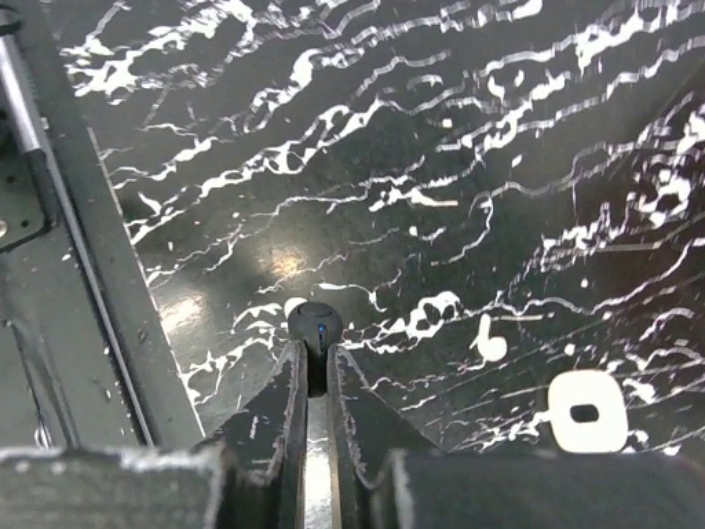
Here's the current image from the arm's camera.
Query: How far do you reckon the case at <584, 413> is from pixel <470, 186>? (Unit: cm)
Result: 17.5
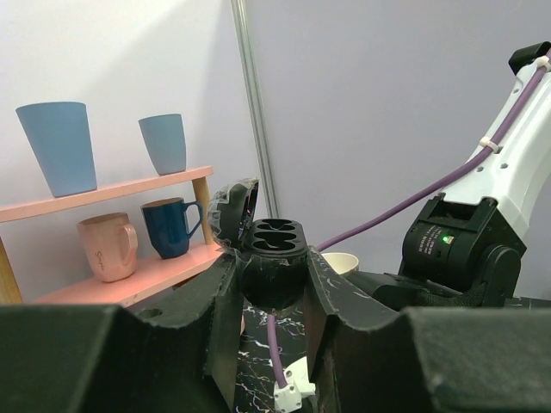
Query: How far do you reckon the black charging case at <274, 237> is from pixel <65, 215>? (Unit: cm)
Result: 66.7
